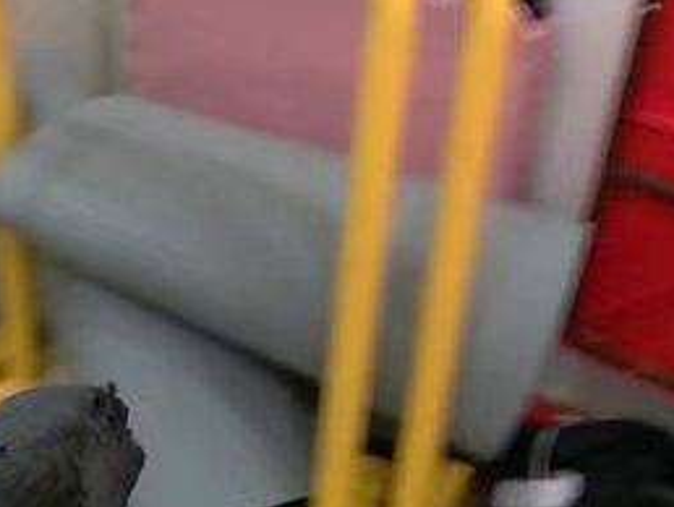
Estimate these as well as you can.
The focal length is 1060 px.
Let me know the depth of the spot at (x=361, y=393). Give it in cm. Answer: 103.2 centimetres.
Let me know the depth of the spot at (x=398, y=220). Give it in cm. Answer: 104.8 centimetres.
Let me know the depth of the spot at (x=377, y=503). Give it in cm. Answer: 118.9 centimetres.
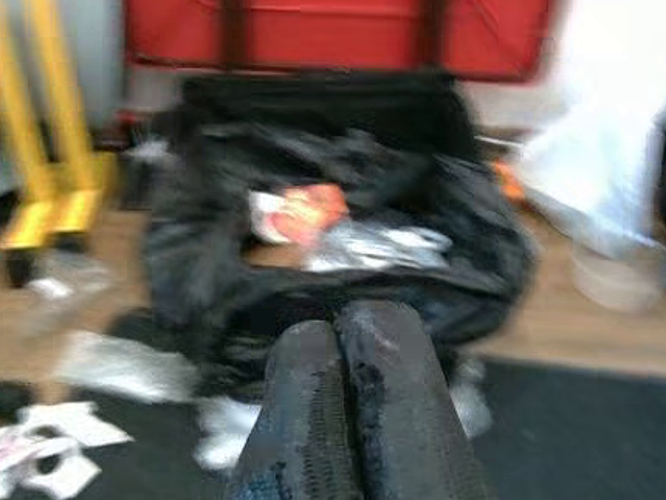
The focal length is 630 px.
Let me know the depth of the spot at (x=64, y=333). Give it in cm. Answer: 97.1 centimetres.
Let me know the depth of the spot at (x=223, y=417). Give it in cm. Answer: 83.1 centimetres.
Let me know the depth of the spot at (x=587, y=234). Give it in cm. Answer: 117.6 centimetres.
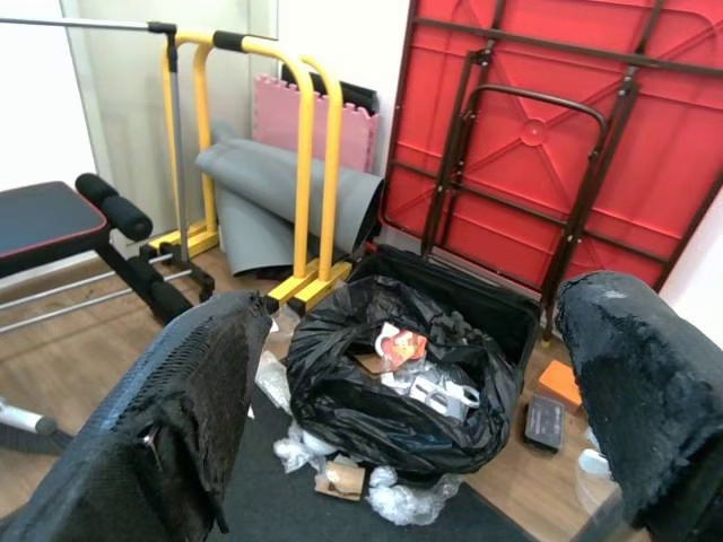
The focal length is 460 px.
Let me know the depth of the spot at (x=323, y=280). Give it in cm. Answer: 155.2 centimetres.
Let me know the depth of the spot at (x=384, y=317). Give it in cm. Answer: 122.8 centimetres.
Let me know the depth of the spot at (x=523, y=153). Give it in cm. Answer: 125.1 centimetres.
